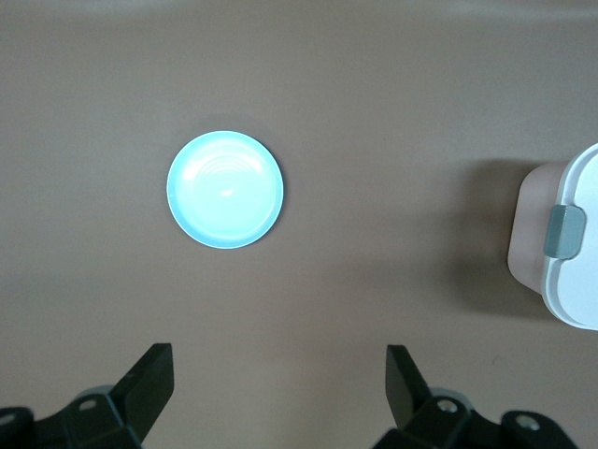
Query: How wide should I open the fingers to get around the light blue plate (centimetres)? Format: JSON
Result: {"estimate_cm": 18.9}
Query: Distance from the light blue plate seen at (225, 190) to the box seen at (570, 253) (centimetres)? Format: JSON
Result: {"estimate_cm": 48.4}
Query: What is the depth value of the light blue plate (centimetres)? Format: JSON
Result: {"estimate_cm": 58.8}
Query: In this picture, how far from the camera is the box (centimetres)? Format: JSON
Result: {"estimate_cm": 43.6}
